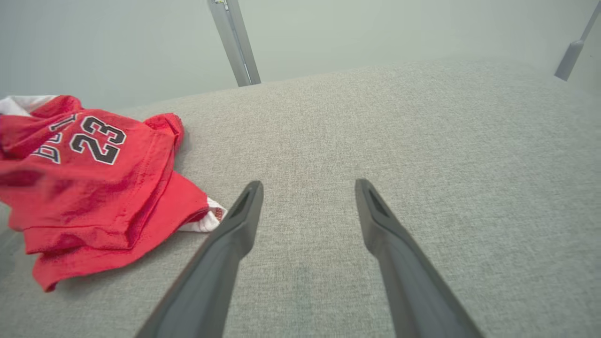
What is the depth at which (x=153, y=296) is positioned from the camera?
14.6 centimetres

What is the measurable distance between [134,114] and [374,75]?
0.385m

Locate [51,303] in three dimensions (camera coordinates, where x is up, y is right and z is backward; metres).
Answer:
(-0.097, -0.175, -0.153)

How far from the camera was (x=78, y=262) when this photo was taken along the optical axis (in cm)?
15.1

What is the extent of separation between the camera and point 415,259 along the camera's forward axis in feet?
0.219

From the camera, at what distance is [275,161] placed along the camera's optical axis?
21.6cm

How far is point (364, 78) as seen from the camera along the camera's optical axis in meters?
0.327

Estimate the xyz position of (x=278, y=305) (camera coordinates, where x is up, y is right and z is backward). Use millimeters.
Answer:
(-79, -12, -133)

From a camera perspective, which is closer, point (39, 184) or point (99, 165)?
point (39, 184)

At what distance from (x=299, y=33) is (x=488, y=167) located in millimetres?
602

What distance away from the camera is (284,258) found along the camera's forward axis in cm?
15.0

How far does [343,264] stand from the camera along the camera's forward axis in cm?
14.2

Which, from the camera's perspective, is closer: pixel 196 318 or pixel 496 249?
pixel 196 318

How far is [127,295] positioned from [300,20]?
0.670 meters

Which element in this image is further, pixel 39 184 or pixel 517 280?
pixel 39 184

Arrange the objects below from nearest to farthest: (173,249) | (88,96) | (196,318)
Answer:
(196,318) < (173,249) < (88,96)

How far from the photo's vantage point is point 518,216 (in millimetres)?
144

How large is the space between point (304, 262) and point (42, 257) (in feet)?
0.600

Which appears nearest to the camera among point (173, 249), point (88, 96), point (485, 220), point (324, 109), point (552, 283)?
point (552, 283)

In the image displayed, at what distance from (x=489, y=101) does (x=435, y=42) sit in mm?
516

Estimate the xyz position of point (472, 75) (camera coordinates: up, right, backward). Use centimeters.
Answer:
(11.7, 22.0, -29.0)

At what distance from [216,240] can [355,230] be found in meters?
0.105

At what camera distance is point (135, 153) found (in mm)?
204
